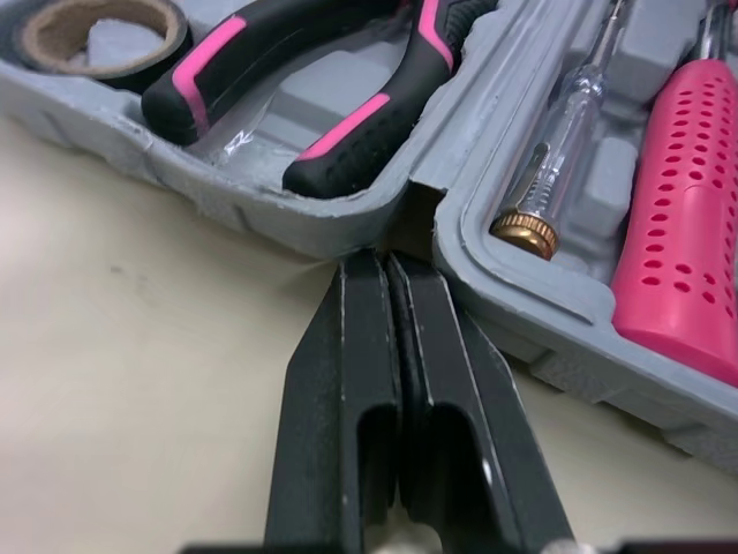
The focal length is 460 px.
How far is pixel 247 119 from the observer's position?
11.1 cm

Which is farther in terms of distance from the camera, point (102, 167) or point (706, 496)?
point (102, 167)

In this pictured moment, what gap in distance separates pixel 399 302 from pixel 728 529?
71 millimetres

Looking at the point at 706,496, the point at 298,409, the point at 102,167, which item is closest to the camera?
the point at 298,409

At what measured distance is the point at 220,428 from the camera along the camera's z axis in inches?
3.14

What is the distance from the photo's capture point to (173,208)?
103 mm

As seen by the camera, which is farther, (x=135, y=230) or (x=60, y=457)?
(x=135, y=230)

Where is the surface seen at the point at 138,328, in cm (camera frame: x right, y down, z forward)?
(-4.6, 1.0, 8.9)

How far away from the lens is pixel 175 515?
2.86 inches

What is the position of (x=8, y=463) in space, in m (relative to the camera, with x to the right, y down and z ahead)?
(-0.061, 0.032, 0.075)

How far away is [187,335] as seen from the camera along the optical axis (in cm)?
8.9

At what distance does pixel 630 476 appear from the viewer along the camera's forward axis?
0.082 m

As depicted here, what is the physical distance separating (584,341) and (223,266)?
70mm

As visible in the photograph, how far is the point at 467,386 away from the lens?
0.060 meters

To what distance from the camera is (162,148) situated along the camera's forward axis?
0.089m

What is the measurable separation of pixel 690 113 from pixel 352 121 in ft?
0.269

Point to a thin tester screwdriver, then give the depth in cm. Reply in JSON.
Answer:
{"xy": [555, 173], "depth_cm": 10.0}
